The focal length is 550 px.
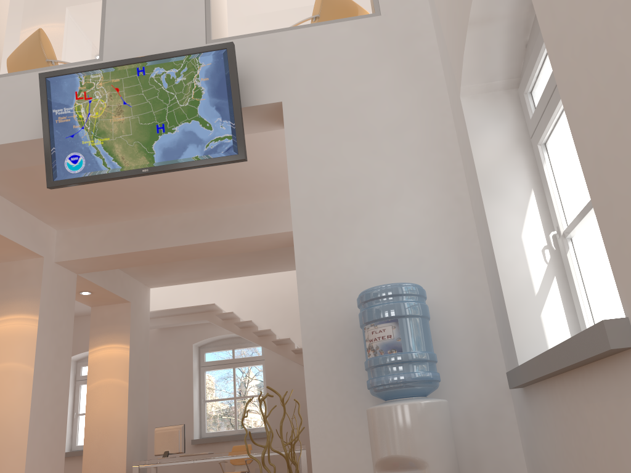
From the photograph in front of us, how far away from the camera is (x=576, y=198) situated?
298 centimetres

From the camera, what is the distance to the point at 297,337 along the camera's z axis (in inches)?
381

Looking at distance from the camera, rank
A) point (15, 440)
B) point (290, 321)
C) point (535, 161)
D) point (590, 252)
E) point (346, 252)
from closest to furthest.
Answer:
point (590, 252) → point (535, 161) → point (346, 252) → point (15, 440) → point (290, 321)

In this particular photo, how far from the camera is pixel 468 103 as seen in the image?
129 inches

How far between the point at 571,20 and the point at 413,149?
1947 millimetres

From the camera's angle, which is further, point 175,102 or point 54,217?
point 54,217

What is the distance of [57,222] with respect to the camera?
6.27 metres

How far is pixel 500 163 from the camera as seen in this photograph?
3110mm

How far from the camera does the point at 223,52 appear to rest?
12.1 ft

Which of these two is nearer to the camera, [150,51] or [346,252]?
[346,252]

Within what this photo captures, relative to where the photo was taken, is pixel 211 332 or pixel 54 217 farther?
pixel 211 332

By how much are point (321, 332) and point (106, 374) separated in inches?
228

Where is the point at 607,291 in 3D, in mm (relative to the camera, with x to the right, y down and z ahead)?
(1495, 279, 2795)

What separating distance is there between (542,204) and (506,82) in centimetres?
78

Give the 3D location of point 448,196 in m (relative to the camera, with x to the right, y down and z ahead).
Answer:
(0.83, -0.25, 3.41)

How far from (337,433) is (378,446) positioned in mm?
447

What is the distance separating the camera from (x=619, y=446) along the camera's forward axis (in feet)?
5.43

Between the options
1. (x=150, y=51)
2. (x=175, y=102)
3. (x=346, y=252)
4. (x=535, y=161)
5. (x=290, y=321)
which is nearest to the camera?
(x=535, y=161)

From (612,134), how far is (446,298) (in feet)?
6.10

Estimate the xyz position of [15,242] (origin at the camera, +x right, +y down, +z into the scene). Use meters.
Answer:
(-3.13, 0.07, 5.71)

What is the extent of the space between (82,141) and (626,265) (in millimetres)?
3398

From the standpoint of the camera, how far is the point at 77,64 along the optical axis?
4.16m

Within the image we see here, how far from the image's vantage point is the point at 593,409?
1.82 metres
